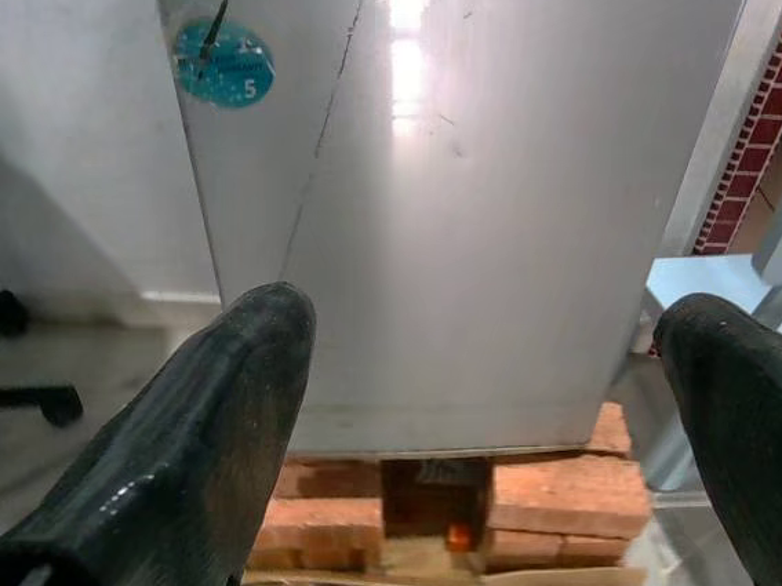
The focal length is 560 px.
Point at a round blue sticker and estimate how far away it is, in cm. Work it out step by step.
Location: (224, 64)
Endpoints: (175, 57), (273, 71)
Apparent size = sqrt((273 - 175)^2 + (71 - 57)^2) = 99 px
True size ≈ 7.0 cm
Distance from the camera = focal length * true size / apparent size = 560 * 7.0 / 99 = 39.6 cm
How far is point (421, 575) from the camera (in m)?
0.82
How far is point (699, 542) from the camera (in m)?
0.89
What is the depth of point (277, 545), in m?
0.76
